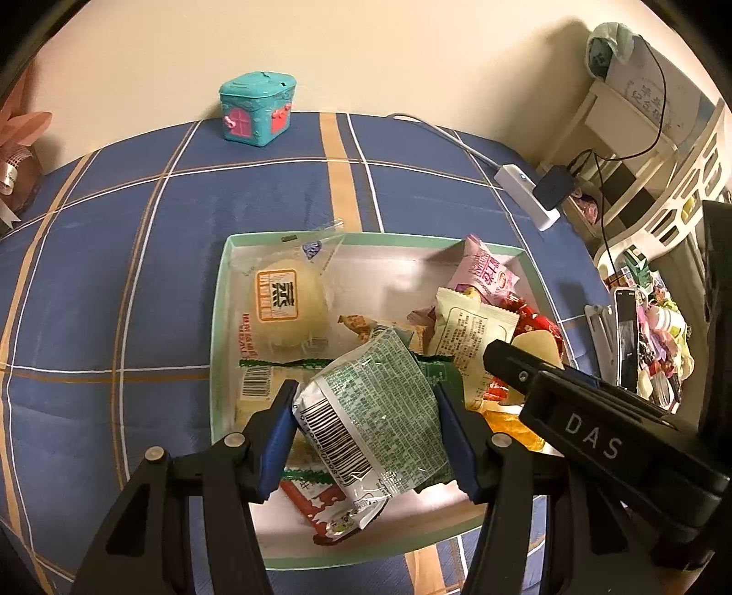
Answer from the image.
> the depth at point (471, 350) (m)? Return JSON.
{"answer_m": 0.185}
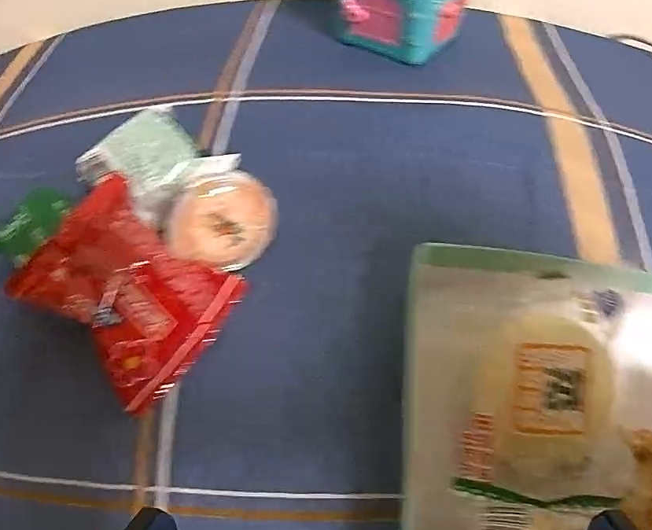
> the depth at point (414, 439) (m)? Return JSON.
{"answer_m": 0.149}
